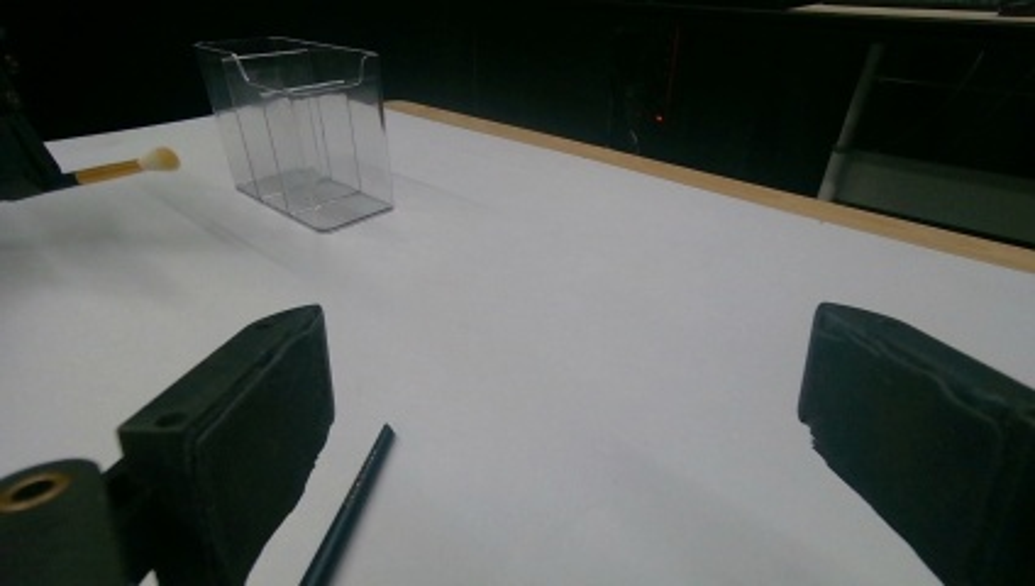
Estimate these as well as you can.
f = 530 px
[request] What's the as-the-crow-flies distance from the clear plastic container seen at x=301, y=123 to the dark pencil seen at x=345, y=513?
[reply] Roughly 229 millimeters
